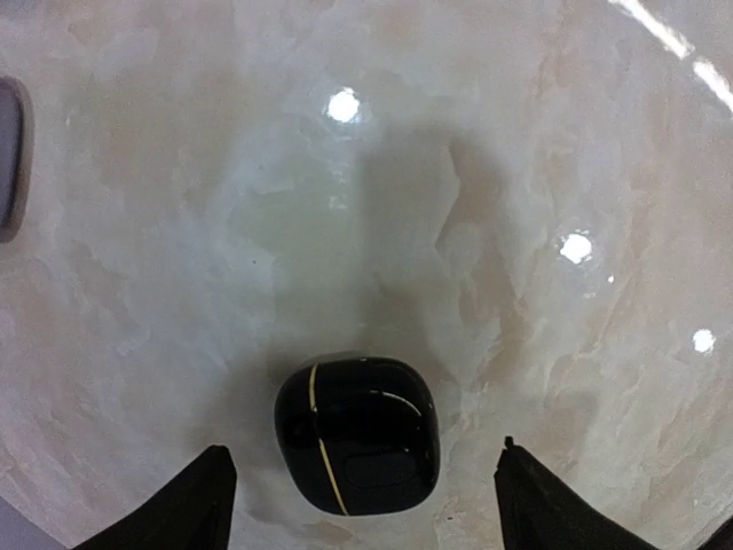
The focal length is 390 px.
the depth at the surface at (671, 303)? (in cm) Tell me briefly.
Approximately 10.0 centimetres.
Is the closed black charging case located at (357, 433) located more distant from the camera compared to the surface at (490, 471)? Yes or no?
no
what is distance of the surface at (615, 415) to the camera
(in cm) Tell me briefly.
Around 11.3 centimetres.
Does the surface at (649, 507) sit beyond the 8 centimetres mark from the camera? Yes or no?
yes
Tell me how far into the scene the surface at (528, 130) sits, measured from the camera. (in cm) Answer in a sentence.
It's roughly 9.0 centimetres from the lens.
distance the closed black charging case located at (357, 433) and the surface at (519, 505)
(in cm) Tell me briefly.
roughly 4.8 centimetres
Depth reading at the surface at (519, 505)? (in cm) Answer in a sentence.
I'd estimate 8.4 centimetres.
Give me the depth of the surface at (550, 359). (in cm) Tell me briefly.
Around 10.8 centimetres.
